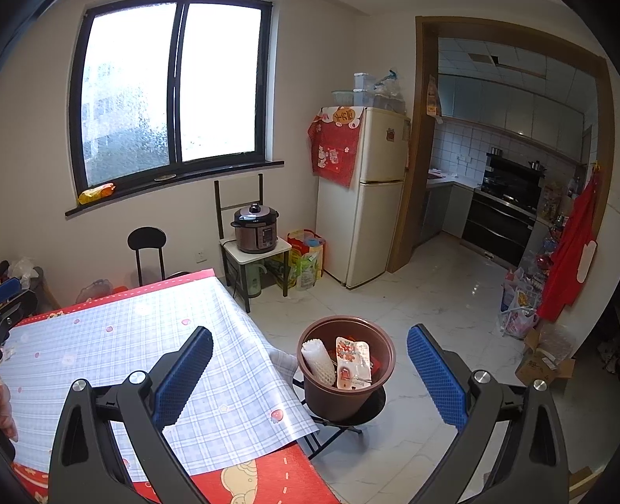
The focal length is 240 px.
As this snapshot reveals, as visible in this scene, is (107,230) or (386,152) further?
(386,152)

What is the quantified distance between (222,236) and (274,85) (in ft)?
3.87

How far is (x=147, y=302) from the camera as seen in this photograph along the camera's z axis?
24.94 inches

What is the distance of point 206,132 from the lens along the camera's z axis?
1432mm

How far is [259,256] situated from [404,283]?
4.288 ft

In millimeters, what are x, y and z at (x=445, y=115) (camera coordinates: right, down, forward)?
(1933, -1963, 2651)

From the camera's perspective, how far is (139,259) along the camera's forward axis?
1.08 m

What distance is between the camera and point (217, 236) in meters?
1.68

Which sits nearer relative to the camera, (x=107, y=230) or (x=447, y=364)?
(x=447, y=364)

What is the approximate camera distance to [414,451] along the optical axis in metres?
0.78

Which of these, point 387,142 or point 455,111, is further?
point 455,111

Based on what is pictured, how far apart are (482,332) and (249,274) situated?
6.148 ft

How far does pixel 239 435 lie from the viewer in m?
0.34

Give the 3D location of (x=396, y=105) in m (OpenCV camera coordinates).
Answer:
(0.622, -1.056, 1.423)

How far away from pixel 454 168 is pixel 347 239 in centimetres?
258.0

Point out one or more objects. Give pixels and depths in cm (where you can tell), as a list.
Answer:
- fridge (368, 193): 155.3 cm
- white foam net roll (318, 362)
- pressure cooker (255, 228): 140.8 cm
- table (270, 479)
- black chair (146, 238): 104.7 cm
- plaid cover (153, 350): 48.7 cm

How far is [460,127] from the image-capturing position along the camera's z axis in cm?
270.2

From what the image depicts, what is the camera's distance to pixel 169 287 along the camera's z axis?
0.71 meters
